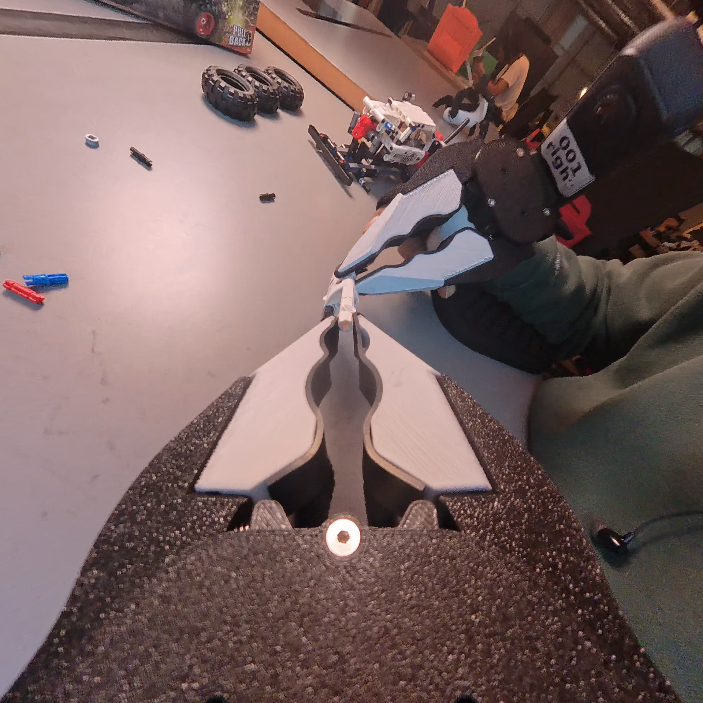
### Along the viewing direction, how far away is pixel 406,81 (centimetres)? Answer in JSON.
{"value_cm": 77.4}

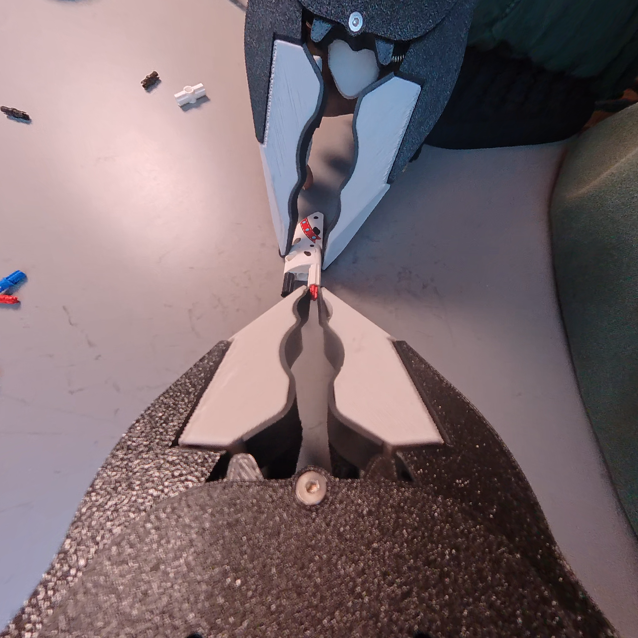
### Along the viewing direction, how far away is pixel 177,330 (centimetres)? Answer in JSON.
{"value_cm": 16.4}

